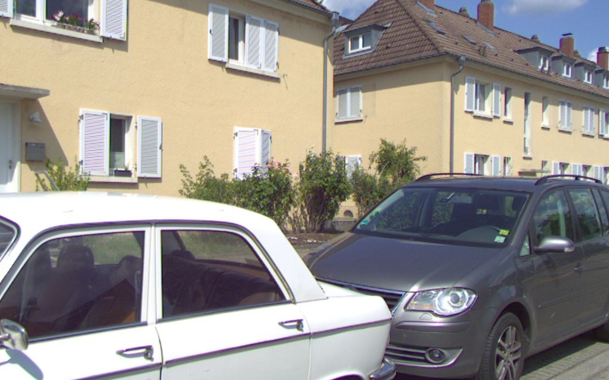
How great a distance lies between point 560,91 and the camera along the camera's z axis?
30.6 metres

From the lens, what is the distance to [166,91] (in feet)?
43.3

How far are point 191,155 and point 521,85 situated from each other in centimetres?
1872

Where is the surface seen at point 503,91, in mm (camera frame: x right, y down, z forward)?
(8108, -3980, 26690)

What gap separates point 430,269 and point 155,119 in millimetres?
9607

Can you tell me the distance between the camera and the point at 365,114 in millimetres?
25955

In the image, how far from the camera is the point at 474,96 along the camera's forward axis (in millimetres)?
24935

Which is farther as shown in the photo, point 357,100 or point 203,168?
point 357,100

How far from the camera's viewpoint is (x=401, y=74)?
24.8 meters

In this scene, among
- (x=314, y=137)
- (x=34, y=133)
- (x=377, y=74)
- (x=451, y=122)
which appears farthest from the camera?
(x=377, y=74)

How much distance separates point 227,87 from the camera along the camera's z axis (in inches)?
579

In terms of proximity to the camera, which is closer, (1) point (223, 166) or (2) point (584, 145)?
(1) point (223, 166)

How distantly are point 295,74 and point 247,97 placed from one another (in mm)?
1992

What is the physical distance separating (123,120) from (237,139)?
10.5 ft

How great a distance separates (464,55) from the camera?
23.5m

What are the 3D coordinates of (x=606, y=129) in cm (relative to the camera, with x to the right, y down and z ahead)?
(1541, -304, 3436)

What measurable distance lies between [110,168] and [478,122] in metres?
17.1

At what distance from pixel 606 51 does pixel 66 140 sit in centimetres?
4178

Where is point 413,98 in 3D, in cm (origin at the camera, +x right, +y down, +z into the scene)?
(413, -345, 2441)

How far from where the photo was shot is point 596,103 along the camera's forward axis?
33.7 meters

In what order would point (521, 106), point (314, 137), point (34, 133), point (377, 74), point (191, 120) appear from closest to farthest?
point (34, 133) < point (191, 120) < point (314, 137) < point (377, 74) < point (521, 106)

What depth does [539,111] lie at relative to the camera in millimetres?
29072
